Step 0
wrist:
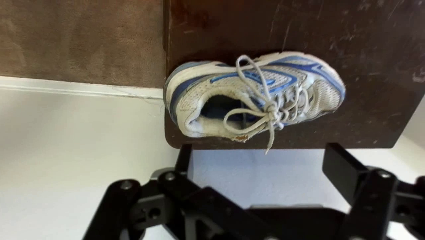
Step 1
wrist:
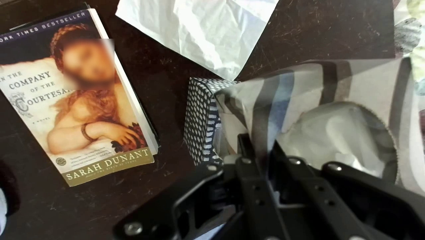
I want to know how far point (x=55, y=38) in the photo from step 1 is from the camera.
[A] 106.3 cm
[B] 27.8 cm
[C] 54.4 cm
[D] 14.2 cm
B
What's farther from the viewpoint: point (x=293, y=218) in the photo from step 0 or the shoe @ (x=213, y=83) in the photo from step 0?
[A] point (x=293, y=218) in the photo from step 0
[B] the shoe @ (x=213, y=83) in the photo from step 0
B
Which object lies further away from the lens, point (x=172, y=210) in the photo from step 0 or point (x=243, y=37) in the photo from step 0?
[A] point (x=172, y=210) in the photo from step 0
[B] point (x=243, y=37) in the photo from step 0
B
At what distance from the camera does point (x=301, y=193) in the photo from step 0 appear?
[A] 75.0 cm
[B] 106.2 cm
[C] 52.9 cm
A
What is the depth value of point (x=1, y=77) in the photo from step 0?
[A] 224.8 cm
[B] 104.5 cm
B
